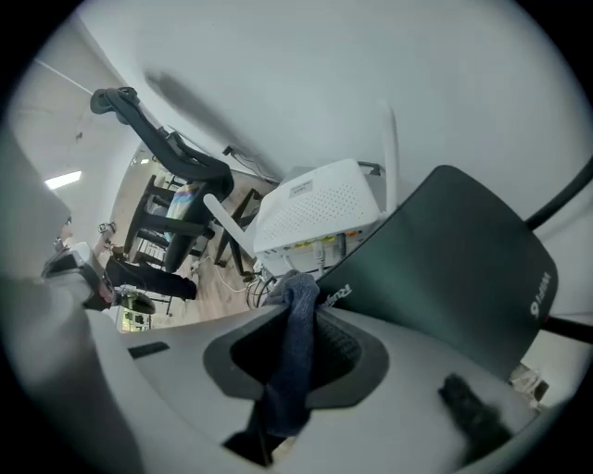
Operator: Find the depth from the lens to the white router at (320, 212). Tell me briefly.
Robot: The depth of the white router at (320, 212) is 171 millimetres.
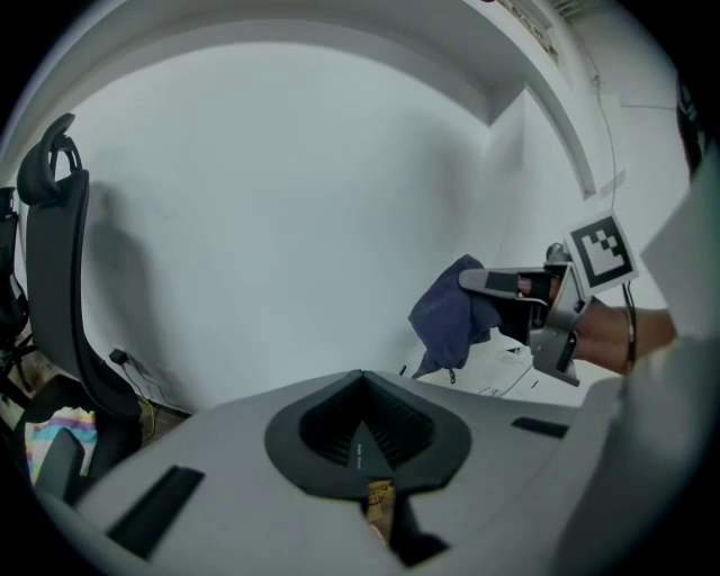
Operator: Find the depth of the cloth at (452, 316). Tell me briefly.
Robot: The depth of the cloth at (452, 316) is 204 millimetres.
